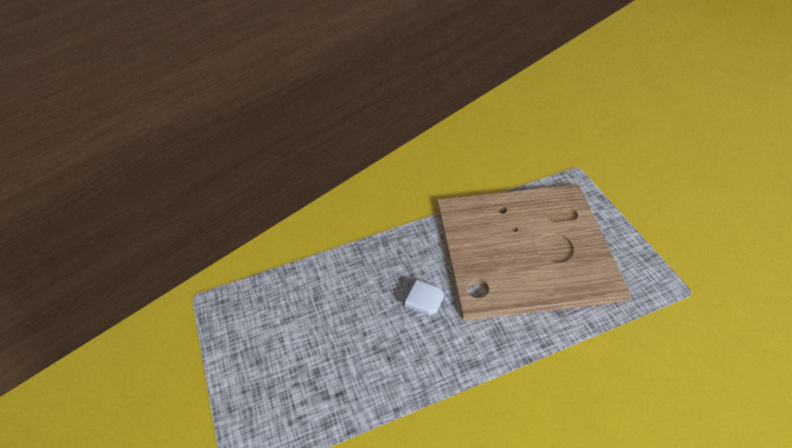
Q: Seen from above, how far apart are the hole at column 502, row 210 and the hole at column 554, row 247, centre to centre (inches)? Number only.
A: 3.1
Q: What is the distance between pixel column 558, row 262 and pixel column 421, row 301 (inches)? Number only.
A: 6.5
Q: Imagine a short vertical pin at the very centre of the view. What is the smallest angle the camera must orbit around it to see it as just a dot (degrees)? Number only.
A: 39
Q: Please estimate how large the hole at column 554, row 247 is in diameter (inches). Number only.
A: 1.7
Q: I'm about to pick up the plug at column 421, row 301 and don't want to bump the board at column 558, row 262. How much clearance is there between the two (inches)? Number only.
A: 0.6
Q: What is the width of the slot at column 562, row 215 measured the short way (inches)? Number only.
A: 0.8
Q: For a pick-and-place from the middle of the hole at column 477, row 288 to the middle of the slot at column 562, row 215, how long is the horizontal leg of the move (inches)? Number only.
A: 6.0
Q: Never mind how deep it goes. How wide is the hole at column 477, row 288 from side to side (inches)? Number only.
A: 1.0
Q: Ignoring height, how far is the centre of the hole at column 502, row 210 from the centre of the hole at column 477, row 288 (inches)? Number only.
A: 4.8
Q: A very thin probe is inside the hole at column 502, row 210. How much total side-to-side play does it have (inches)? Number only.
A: 0.5
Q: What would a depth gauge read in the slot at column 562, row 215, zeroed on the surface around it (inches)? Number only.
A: 0.2
